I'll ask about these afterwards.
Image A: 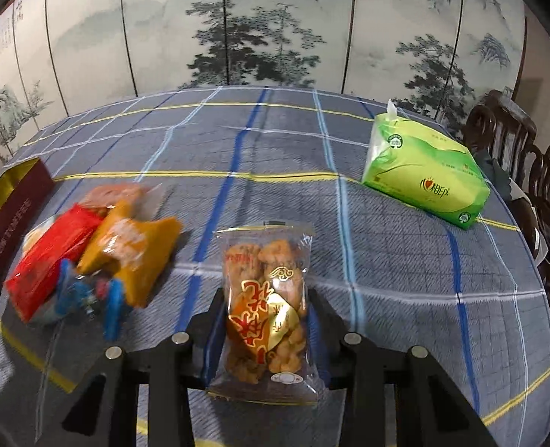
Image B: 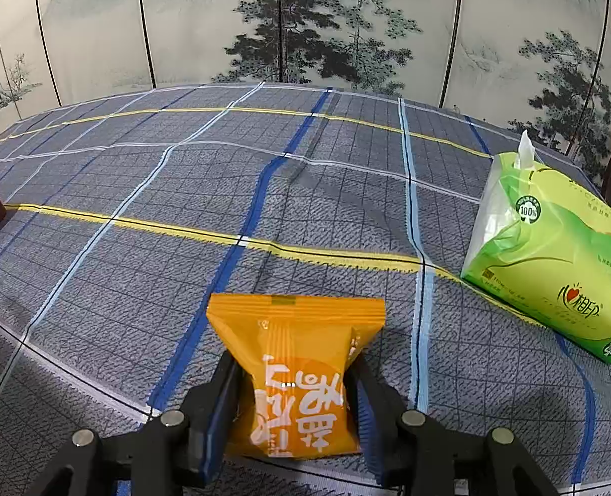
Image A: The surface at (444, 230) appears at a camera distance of 6.9 inches.
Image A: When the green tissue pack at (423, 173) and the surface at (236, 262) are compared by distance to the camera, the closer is the surface at (236, 262).
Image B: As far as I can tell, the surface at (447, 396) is 4.4 inches from the camera.
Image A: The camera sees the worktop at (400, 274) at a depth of 5.9 inches.
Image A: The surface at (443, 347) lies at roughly 4.3 inches from the camera.
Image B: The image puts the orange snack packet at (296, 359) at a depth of 3.6 inches.
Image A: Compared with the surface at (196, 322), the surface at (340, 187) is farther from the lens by 4.4 inches.
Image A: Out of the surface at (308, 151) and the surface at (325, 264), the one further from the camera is the surface at (308, 151).
